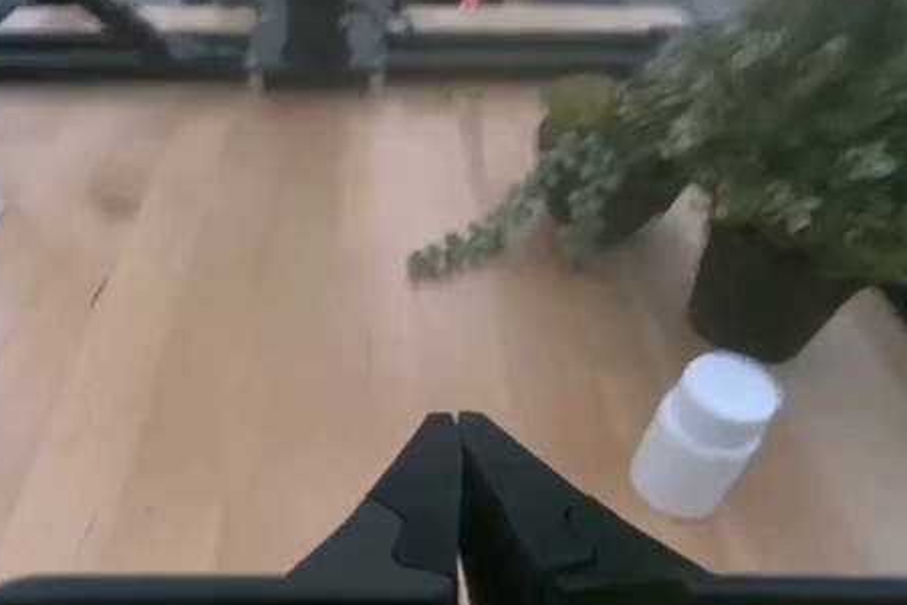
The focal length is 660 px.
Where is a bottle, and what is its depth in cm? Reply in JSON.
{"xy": [702, 440], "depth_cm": 25.9}
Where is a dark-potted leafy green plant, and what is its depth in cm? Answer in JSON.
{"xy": [837, 107], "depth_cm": 23.0}
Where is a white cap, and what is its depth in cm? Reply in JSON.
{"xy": [724, 400], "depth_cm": 25.1}
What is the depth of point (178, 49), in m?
0.584
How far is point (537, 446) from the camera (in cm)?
32.1
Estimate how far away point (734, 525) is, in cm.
29.2
